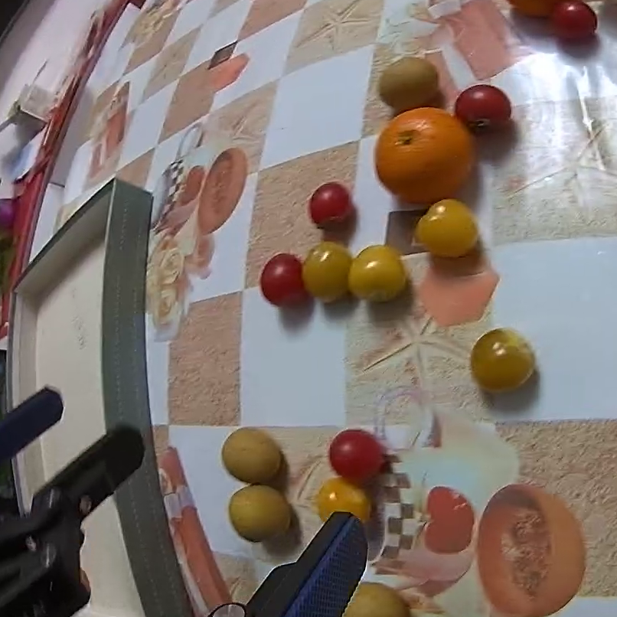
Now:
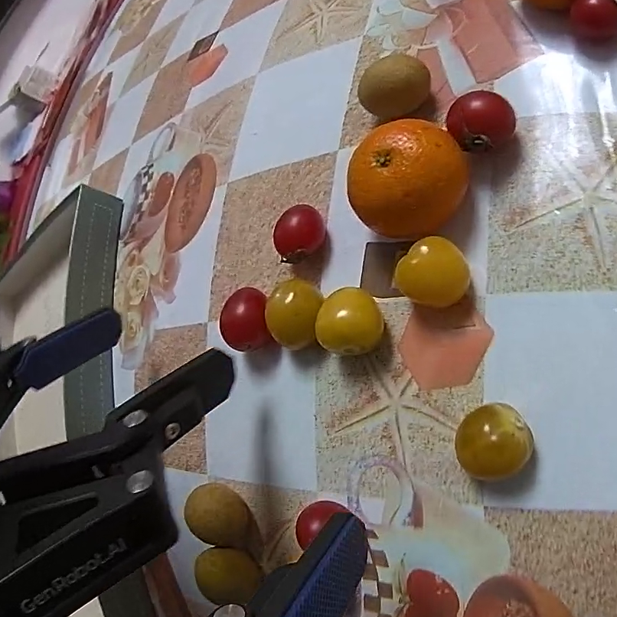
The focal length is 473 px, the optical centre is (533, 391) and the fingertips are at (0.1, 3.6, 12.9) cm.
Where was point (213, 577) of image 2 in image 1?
[247, 512]
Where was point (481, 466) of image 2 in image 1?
[492, 379]
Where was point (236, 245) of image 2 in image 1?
[270, 221]
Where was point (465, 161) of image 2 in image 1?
[471, 141]
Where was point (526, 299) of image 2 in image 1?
[525, 248]
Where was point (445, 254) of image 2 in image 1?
[458, 213]
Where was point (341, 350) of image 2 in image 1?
[370, 296]
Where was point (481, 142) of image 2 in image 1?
[483, 125]
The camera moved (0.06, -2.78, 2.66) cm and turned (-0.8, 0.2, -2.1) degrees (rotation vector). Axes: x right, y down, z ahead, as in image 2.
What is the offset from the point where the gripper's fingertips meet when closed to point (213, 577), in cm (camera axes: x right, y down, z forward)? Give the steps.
In image 1: (247, 512)
Lens distortion: too large to triangulate
Depth: about 13.8 cm
Right of the camera: about -12.0 cm
Down from the camera: about 7.0 cm
Offset = (right, down, depth) - fingertips = (-12.0, 7.0, 13.8) - (0.1, 3.6, 12.9) = (-12.1, 3.4, 0.9) cm
Is that point where the fingertips would close? no
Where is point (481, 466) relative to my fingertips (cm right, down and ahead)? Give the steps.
In image 1: (492, 379)
Lens distortion: small
Corrected for the turn = (492, 379) rotated by (0.8, -0.2, 2.1) degrees = (491, 371)
Parallax in y = 371 - 466 = -95 px
Pixels from centre = 371 - 391 = -20 px
Depth = (focal length * move down - pixels from centre * move ahead) / parallax = (473 * (-2.78) - (-20) * 2.66) / (-95) = (-1314.94 - (-53.2)) / (-95) = -1261.74 / (-95) = 13.3 cm
Right of the camera = (x - centre x) * depth / focal length = (481 - 533) * 13.3 / 473 = -1.5 cm
Down from the camera = (y - centre y) * depth / focal length = (466 - 391) * 13.3 / 473 = 2.1 cm
Offset = (right, down, depth) - fingertips = (-1.5, 2.1, 13.3) - (0.1, 3.6, 12.9) = (-1.6, -1.5, 0.4) cm
Is that point where the fingertips would close? maybe
